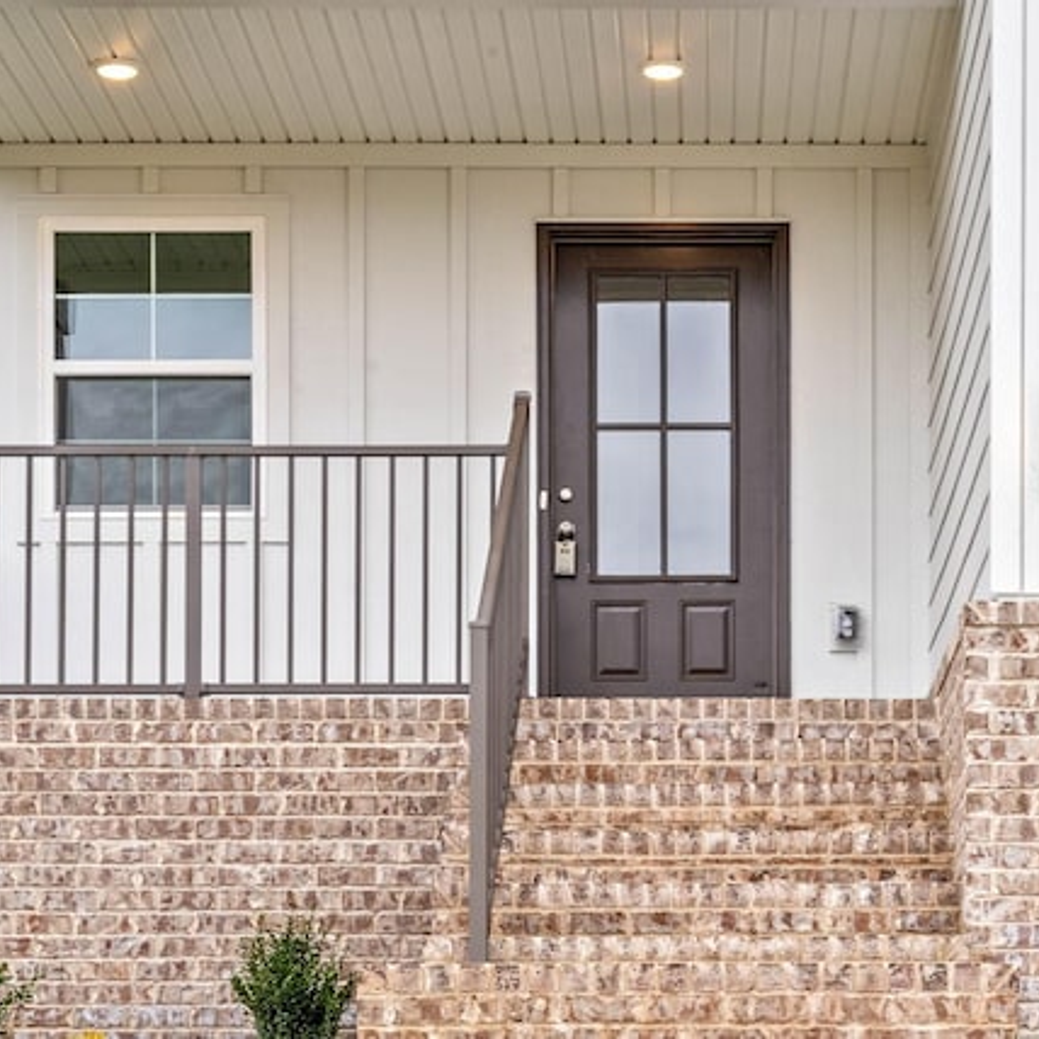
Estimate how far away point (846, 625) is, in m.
9.89
